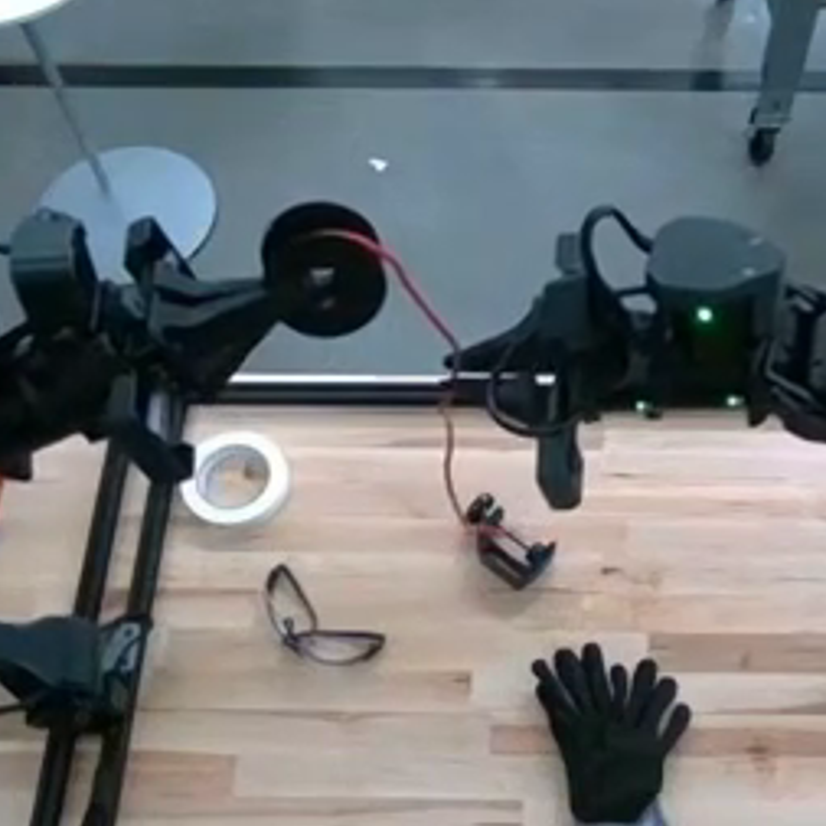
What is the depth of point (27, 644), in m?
0.896
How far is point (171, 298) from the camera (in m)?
0.572
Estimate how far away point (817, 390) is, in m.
0.617
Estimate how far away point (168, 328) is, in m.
0.547
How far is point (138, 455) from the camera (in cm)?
52.1
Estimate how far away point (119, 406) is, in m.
0.504
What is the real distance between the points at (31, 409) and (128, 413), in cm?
10.2
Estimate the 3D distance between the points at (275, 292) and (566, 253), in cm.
20.9
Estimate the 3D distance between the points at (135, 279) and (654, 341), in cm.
31.4
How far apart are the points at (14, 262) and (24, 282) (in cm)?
1.0
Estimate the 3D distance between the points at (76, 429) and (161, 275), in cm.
9.9
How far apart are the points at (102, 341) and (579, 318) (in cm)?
26.1
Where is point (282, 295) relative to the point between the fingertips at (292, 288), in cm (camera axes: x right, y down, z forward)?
-0.4, 0.5, -0.4
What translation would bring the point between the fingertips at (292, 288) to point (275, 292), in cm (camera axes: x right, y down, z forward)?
-0.7, 0.4, -0.7
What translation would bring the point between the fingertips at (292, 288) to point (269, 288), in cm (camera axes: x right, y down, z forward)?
-1.1, 0.1, -0.6
